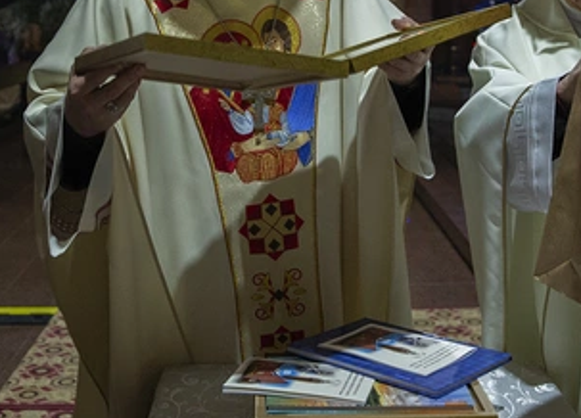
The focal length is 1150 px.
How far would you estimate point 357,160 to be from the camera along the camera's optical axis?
2.11 m

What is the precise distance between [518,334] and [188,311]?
77 centimetres

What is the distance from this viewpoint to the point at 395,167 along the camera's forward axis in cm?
215

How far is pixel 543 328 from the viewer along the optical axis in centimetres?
238

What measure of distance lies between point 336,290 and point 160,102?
1.57ft

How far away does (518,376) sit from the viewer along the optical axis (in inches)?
72.0

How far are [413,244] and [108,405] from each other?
4.54m

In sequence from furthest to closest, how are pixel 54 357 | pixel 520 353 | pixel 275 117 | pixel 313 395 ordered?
1. pixel 54 357
2. pixel 520 353
3. pixel 275 117
4. pixel 313 395

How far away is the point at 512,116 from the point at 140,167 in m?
0.68

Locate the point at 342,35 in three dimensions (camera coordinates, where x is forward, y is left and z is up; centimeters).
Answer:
(217, -10, 33)

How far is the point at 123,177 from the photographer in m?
2.02

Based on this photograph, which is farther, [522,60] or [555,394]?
[522,60]

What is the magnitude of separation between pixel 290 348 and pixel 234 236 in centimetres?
40

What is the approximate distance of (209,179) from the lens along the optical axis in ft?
6.85

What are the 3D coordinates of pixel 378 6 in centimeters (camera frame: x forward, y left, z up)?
(221, -17, 39)

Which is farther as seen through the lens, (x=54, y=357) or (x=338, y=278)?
(x=54, y=357)

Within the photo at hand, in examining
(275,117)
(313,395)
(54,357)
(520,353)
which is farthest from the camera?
(54,357)

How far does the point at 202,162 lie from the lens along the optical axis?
209 centimetres

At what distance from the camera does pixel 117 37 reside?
2108mm

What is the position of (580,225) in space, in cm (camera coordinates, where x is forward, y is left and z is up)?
(163, -40, -2)

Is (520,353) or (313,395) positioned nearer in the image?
(313,395)

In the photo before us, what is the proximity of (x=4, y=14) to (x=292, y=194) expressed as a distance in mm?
12514

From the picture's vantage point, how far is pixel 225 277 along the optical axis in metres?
2.10
